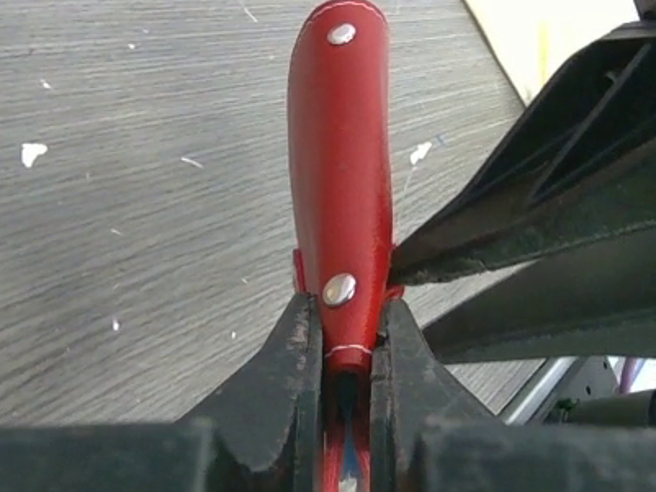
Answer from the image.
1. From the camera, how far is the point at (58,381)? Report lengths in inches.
8.6 in
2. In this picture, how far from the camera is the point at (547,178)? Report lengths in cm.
14.8 cm
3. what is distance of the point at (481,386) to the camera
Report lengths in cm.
38.4 cm
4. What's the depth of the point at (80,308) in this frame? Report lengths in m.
0.230 m
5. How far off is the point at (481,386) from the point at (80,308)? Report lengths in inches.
9.1 in
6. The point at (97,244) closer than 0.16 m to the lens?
No
